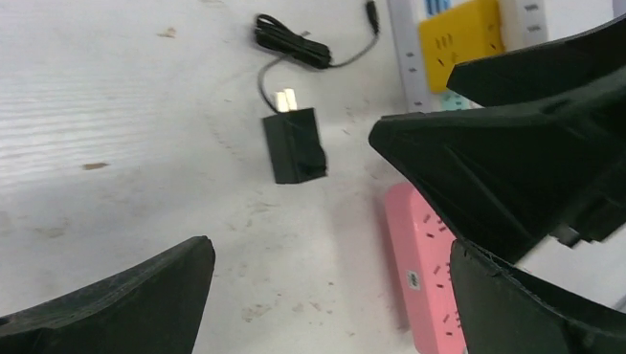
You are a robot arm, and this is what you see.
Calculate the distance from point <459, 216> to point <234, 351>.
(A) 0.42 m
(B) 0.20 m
B

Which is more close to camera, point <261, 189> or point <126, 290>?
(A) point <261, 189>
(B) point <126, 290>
B

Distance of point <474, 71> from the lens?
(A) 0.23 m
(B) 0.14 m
A

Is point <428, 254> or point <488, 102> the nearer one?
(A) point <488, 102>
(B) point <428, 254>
A

